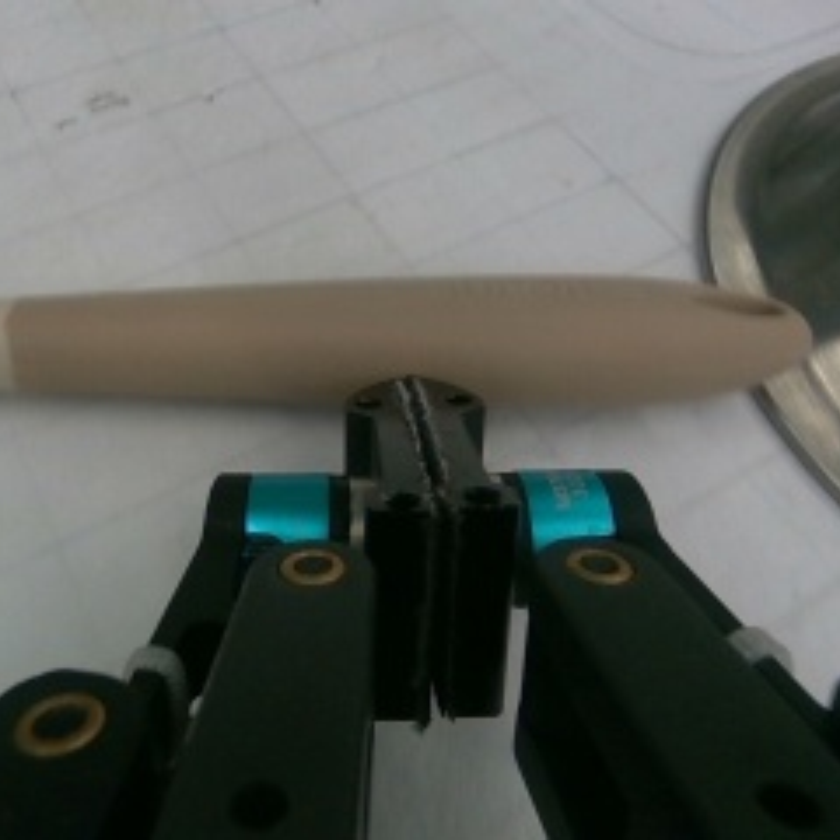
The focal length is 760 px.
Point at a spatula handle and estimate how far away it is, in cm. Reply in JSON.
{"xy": [288, 341], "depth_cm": 10.1}
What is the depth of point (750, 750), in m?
0.05
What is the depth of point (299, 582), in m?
0.07
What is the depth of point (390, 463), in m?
0.08
